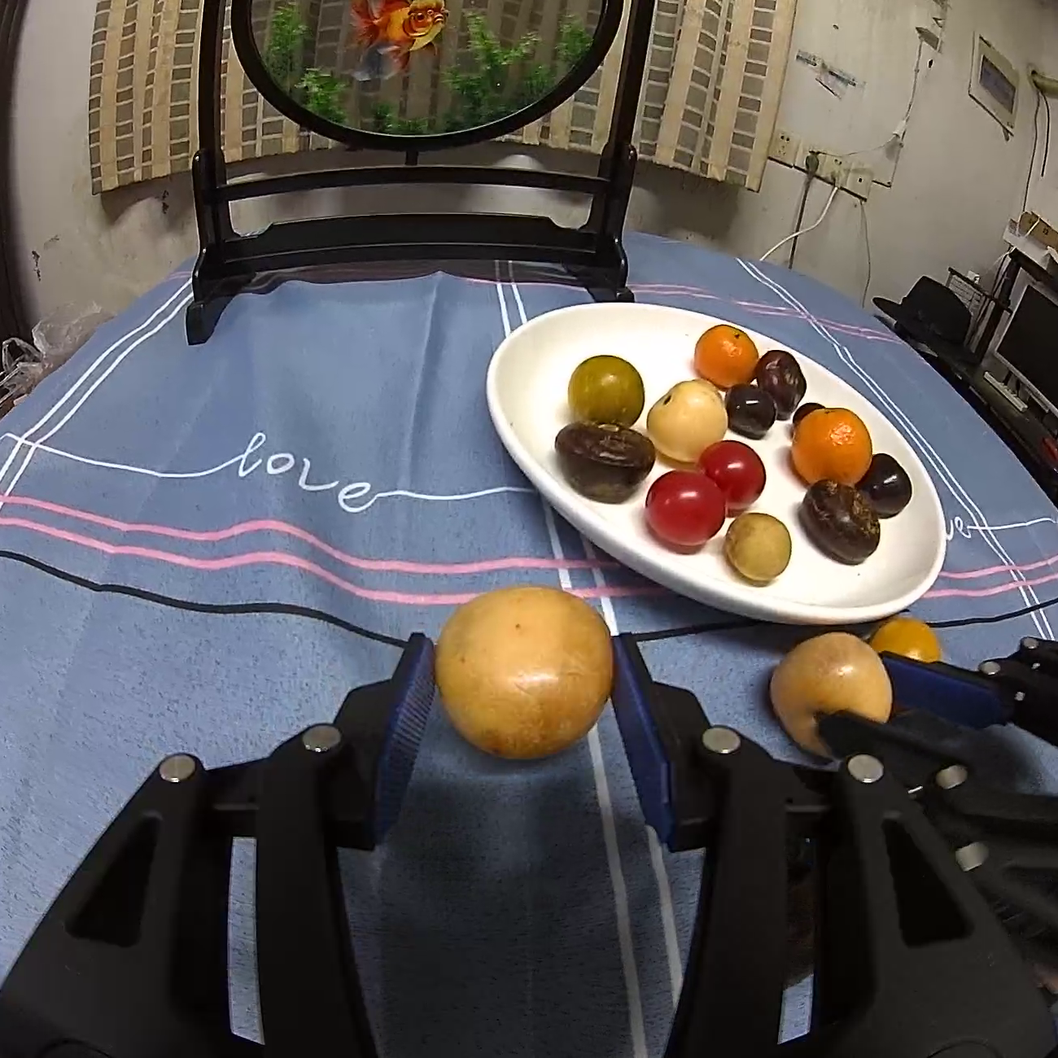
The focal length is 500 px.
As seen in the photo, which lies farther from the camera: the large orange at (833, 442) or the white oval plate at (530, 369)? the white oval plate
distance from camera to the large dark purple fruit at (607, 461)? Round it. 20 cm
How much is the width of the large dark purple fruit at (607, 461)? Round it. 4 cm
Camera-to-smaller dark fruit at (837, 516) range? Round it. 19 cm
